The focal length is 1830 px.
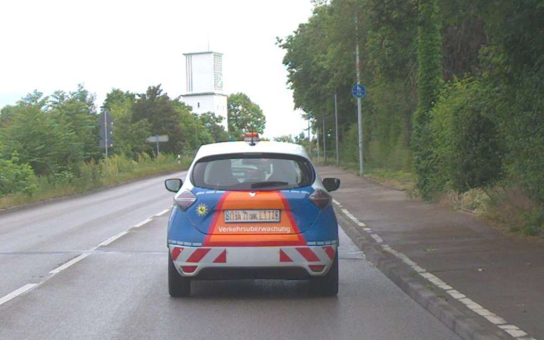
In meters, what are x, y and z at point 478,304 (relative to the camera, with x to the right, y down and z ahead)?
(1.81, 1.18, 16.22)

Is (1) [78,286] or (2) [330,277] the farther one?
(1) [78,286]

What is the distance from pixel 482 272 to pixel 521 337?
603 centimetres

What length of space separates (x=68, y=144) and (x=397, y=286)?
40.7 meters

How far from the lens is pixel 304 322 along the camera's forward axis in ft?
52.4

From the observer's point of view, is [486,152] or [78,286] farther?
[486,152]

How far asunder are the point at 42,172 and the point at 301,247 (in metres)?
32.8

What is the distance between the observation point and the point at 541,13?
2494 cm

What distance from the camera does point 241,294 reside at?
17.2 meters

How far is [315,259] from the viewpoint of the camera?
677 inches

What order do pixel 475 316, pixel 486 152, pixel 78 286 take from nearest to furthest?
pixel 475 316 → pixel 78 286 → pixel 486 152

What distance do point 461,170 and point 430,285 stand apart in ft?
68.4

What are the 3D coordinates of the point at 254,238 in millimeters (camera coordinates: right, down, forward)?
(-163, 642, 17292)

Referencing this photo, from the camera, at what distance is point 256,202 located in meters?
17.2

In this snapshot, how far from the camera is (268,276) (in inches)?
679

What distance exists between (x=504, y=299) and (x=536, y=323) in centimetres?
228

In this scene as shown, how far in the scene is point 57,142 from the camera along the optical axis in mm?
58761

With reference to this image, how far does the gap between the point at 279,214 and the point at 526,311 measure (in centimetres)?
286

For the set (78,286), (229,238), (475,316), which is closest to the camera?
(475,316)

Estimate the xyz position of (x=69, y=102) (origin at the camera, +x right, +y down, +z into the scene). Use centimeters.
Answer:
(-720, -239, 6505)

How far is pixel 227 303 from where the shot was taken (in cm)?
1750

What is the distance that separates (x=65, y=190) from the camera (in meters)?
53.4

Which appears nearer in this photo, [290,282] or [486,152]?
[290,282]
